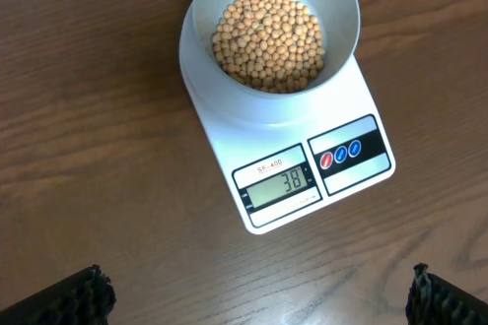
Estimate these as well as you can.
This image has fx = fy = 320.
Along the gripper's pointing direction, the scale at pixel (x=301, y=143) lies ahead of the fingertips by 20 centimetres.
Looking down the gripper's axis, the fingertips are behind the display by 18 centimetres.
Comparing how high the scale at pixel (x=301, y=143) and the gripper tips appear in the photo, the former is higher.
